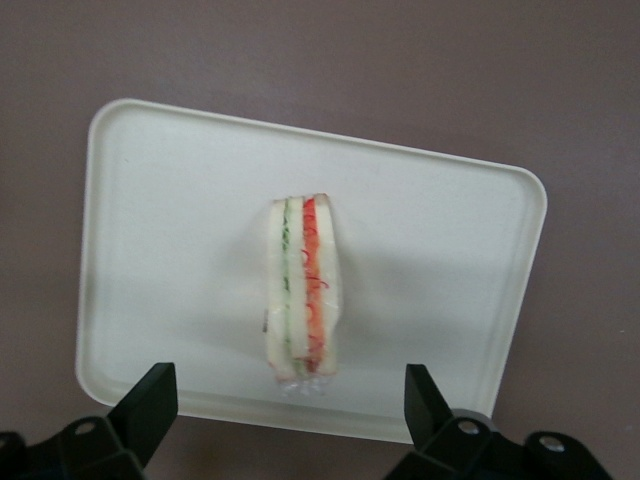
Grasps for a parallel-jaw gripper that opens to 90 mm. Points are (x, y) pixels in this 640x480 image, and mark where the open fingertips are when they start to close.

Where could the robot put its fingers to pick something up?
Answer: [[256, 325], [351, 309]]

